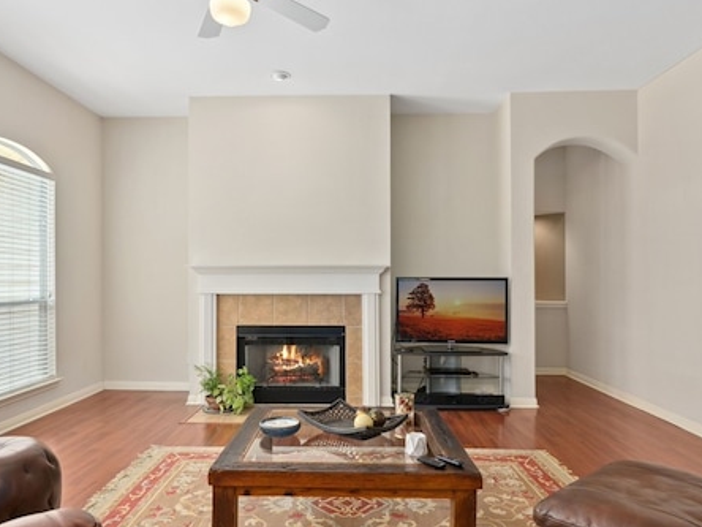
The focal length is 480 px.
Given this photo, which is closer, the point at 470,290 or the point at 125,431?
the point at 125,431

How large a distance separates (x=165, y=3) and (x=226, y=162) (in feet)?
5.61

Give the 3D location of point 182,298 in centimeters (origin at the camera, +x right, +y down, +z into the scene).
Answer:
(-187, 40, 519)

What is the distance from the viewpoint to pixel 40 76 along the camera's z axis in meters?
4.20

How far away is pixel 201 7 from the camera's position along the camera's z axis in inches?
126

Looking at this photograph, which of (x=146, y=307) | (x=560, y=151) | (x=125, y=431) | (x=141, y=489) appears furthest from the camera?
(x=560, y=151)

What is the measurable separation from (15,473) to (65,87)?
386cm

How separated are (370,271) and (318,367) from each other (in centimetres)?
110

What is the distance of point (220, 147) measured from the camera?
4.71 metres

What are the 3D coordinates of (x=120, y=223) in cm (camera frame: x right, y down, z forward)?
(-257, -43, 523)

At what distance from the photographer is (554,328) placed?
6.15 meters

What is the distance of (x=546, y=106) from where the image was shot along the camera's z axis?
478 cm

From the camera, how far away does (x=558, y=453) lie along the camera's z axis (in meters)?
3.35

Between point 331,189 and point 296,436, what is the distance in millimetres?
2785

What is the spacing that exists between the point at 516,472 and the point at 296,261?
2665 millimetres

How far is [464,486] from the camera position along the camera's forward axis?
6.37 ft

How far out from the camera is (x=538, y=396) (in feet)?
16.4

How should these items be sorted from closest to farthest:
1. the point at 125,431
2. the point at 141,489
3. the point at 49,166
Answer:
the point at 141,489
the point at 125,431
the point at 49,166

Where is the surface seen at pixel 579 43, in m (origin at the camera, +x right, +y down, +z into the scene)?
(1.73, -1.66, 3.80)

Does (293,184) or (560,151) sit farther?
(560,151)

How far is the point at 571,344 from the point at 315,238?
356cm

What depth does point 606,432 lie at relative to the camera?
380 cm
